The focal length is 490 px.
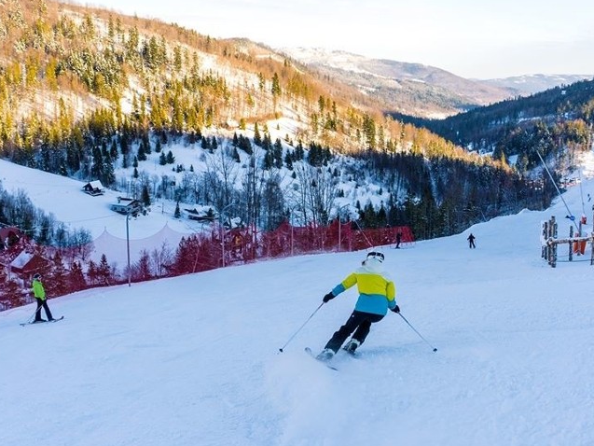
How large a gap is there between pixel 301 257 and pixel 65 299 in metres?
11.2

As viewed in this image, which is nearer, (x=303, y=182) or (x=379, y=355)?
(x=379, y=355)

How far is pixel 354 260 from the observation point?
73.9 feet

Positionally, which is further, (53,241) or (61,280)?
(53,241)

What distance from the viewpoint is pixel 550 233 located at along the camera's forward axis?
17.8 metres

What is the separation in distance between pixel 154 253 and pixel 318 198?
3675cm

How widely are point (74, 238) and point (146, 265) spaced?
47.4 m

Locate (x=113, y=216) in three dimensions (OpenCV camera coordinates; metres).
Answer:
(-28.34, -1.08, 76.27)

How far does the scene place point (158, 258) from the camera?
990 inches

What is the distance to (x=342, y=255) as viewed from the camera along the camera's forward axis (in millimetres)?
25417

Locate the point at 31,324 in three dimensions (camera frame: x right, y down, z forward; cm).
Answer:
(-686, 262, 1282)

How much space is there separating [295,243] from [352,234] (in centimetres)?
513

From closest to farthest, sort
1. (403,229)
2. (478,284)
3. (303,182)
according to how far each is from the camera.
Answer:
(478,284) → (403,229) → (303,182)

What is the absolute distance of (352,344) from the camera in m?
6.67

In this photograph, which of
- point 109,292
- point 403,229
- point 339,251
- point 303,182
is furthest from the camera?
point 303,182

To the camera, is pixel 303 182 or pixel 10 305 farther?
pixel 303 182

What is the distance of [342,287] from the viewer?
23.5 feet

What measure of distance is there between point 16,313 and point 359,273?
40.2ft

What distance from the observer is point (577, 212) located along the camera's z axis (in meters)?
56.6

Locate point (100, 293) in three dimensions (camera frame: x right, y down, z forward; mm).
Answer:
(-6979, 2503, 17541)

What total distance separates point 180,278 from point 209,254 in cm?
413

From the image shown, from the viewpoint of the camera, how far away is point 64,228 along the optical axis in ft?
224

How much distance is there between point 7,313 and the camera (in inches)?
589
